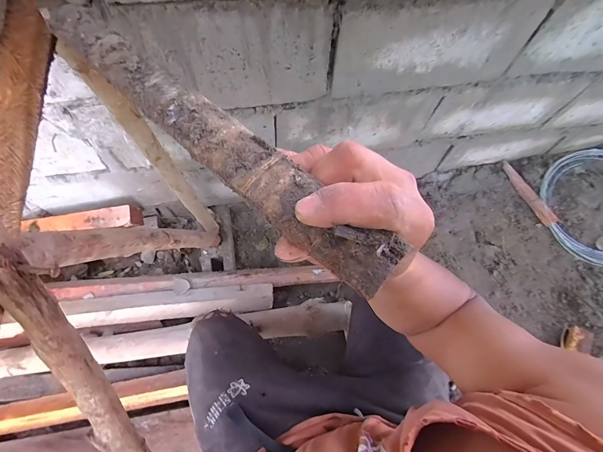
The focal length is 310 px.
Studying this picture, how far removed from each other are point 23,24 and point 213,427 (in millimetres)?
579

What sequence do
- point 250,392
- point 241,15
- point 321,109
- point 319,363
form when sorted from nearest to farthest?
1. point 241,15
2. point 250,392
3. point 321,109
4. point 319,363

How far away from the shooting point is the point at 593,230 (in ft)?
3.234

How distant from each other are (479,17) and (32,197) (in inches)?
43.24

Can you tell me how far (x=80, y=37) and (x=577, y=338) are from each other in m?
1.218

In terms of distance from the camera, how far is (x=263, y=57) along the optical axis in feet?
1.853

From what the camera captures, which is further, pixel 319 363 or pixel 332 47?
pixel 319 363

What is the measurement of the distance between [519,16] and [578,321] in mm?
849

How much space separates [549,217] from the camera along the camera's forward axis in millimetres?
1017

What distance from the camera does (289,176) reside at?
16.8cm

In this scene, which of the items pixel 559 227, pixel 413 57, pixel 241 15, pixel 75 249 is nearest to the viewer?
pixel 75 249

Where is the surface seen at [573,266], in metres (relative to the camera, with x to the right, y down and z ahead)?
(0.833, 0.126, 0.964)

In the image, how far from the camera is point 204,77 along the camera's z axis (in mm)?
578

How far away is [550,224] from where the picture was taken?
3.314 feet

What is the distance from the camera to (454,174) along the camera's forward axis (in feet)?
3.574

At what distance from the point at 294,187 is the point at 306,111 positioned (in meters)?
0.587

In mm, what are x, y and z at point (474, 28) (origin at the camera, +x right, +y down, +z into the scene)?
(315, -359, 571)

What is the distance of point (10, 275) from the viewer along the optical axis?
0.661 ft

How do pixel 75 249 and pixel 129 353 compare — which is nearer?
pixel 75 249

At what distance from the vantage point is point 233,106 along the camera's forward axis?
651 mm

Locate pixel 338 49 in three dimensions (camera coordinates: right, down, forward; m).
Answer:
(0.068, -0.324, 0.577)

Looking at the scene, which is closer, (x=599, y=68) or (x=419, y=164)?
(x=599, y=68)

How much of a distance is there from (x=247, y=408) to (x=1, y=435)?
2.358ft
